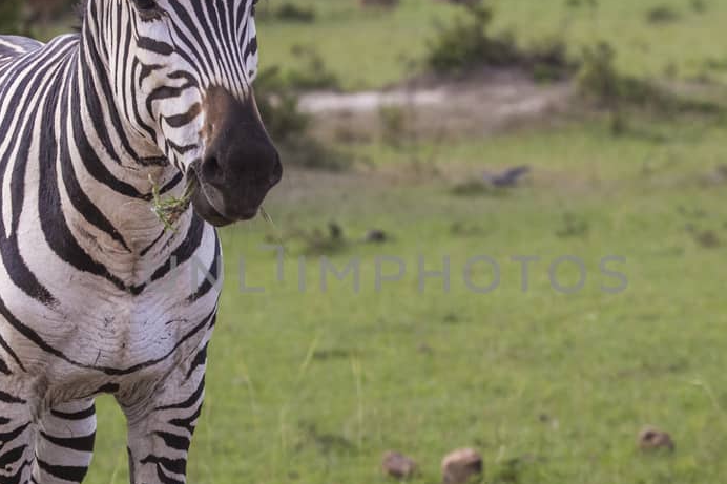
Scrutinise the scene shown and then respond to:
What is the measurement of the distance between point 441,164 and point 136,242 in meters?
21.0

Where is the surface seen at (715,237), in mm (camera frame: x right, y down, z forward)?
(2357, -28, 23113)

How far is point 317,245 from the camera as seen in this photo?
887 inches

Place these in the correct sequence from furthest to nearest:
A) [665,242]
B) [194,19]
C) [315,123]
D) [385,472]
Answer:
[315,123]
[665,242]
[385,472]
[194,19]

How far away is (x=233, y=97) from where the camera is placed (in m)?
6.67

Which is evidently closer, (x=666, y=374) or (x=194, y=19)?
(x=194, y=19)

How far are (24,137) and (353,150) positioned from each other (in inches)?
833

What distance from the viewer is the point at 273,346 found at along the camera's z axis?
60.7 ft

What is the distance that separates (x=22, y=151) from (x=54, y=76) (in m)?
0.24

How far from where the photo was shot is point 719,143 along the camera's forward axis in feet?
96.9

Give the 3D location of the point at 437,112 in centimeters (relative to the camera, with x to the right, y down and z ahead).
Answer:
(69, -121, 3226)

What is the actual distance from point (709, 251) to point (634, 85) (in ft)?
32.5

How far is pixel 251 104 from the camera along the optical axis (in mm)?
6699

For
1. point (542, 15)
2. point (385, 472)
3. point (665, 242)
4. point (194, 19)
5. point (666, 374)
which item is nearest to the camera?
point (194, 19)

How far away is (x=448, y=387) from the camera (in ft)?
56.1

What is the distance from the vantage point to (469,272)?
2164cm

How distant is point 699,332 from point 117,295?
37.6ft

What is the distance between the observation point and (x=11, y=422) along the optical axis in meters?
7.79

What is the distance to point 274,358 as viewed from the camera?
18.1 metres

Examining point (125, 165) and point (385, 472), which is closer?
point (125, 165)

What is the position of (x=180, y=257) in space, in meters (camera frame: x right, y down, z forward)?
(-0.41, 0.04, 7.81)

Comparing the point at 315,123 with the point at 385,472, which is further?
the point at 315,123

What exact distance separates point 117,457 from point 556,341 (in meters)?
4.47
